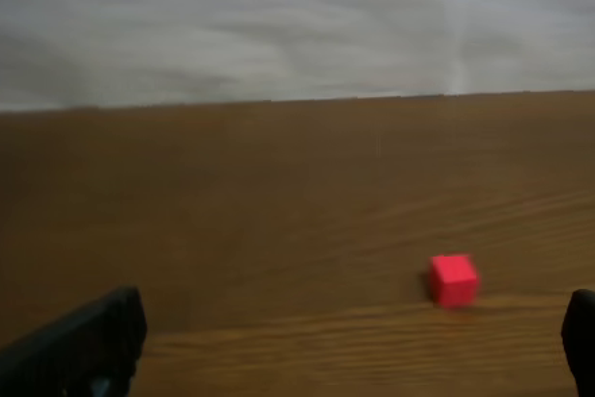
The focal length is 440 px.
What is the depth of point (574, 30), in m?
0.65
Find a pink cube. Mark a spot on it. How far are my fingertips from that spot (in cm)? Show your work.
Where the fingertips would meet: at (349, 317), depth ≈ 9.6 cm
Pink cube: at (452, 278), depth ≈ 30.9 cm
Ahead = object depth - fingertip depth = 30.9 - 9.6 = 21.3 cm
Right of the fingertips ≈ 7.4 cm
Down from the fingertips ≈ 5.2 cm
Total distance = sqrt(ahead^2 + right^2 + down^2) = sqrt(21.3^2 + 7.4^2 + 5.2^2) = 23.1 cm
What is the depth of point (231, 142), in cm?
52.8
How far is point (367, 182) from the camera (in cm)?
45.7
